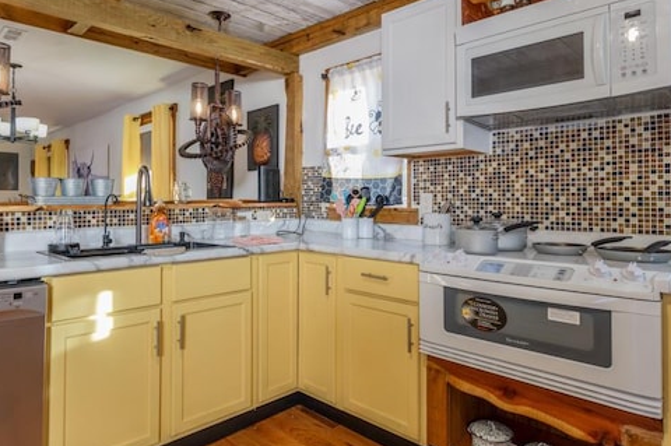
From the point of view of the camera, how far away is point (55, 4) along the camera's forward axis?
204 cm

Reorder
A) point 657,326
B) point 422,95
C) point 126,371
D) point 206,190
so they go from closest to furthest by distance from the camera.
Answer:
point 657,326
point 126,371
point 422,95
point 206,190

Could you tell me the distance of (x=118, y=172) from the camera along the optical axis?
15.2 ft

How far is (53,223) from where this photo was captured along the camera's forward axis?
6.87 feet

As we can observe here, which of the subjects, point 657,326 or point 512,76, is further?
point 512,76

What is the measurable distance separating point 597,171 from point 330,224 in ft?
5.19

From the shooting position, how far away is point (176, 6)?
103 inches

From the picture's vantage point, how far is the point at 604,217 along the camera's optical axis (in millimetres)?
2042

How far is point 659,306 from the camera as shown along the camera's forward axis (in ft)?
4.64

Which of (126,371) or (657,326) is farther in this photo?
(126,371)

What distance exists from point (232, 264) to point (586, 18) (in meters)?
1.83

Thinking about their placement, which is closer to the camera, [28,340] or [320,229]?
[28,340]

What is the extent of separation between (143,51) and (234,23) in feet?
2.31

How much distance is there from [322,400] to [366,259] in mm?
846

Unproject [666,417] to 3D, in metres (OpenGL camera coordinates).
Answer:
(0.98, -0.57, -1.43)

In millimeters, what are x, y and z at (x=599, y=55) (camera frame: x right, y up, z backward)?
(982, 631, -1710)

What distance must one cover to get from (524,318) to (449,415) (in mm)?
567

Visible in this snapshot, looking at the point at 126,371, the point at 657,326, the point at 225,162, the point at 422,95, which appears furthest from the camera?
the point at 225,162

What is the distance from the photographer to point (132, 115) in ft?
15.0

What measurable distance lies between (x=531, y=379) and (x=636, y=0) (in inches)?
55.4

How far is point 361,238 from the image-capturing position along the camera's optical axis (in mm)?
2667

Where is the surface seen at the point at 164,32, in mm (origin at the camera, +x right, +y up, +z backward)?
(-1004, 1113, -2486)

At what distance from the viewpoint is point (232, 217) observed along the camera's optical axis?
114 inches
